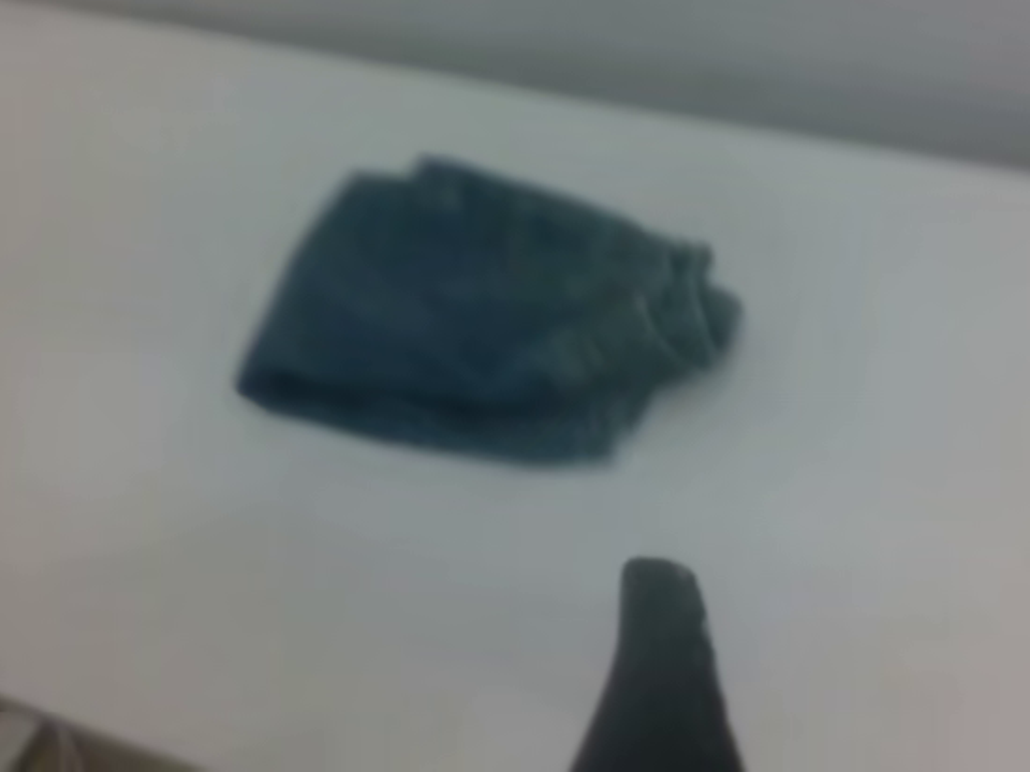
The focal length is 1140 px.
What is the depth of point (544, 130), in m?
0.90
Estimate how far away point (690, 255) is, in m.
0.71
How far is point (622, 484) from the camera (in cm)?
64.5
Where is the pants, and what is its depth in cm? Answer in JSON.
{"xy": [467, 330], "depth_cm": 70.1}
